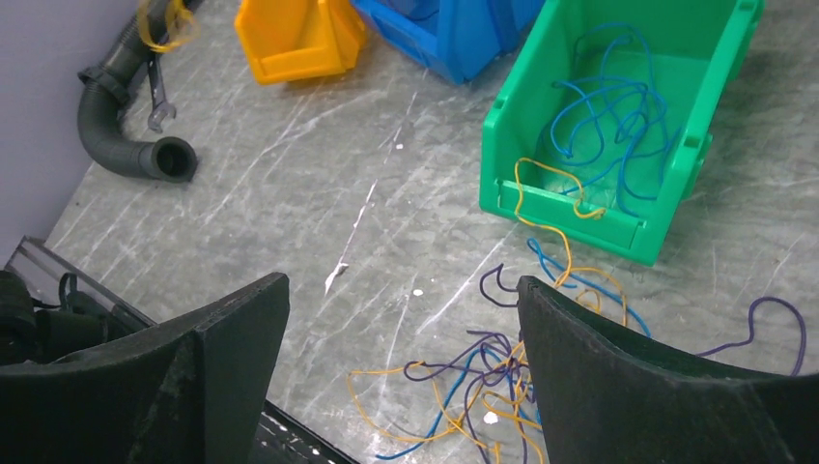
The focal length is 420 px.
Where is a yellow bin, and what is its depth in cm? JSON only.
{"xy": [302, 36], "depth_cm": 51.6}
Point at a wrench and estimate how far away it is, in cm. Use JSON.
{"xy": [163, 110], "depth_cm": 58.6}
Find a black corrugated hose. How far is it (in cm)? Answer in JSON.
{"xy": [160, 159], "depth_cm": 48.6}
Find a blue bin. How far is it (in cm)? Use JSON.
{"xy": [453, 34], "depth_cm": 32.5}
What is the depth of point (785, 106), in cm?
27.7
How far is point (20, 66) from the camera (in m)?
0.57
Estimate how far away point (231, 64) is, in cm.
56.2
